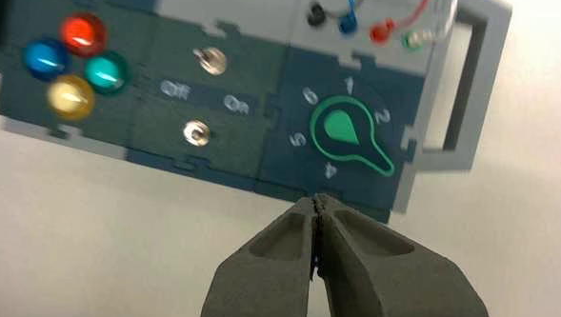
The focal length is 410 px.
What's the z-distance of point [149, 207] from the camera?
about 39.5cm

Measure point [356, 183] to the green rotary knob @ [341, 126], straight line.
about 4.7cm

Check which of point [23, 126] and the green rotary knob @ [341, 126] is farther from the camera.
point [23, 126]

